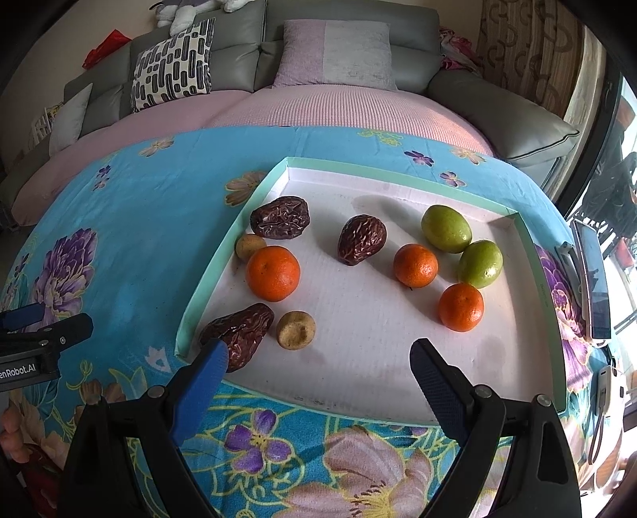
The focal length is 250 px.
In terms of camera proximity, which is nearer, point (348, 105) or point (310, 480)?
point (310, 480)

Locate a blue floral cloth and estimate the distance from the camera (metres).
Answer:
(131,207), 0.257 metres

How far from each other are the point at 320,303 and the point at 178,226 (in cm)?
17.8

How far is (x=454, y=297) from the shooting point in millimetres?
153

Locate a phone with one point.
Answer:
(595, 279)

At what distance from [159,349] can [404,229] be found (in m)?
0.244

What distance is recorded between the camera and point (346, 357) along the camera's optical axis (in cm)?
15.7

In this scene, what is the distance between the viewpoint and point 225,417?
0.129 metres

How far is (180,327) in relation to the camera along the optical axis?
0.136 meters

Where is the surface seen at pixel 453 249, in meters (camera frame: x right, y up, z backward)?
(0.120, 0.022, -0.192)

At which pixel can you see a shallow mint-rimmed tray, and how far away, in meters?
(207, 274), 0.163 meters

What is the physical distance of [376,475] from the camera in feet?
0.356

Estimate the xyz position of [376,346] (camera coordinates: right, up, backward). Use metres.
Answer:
(0.041, -0.050, -0.161)

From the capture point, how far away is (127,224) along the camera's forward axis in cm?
23.7

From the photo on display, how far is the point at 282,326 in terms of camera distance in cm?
14.8

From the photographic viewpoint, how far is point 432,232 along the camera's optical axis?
0.200m

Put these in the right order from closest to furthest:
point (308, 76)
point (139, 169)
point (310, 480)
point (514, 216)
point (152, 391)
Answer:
1. point (152, 391)
2. point (310, 480)
3. point (514, 216)
4. point (139, 169)
5. point (308, 76)

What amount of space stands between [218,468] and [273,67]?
1125 mm

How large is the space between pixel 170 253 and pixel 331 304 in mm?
163

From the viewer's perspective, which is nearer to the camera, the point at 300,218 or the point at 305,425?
the point at 305,425
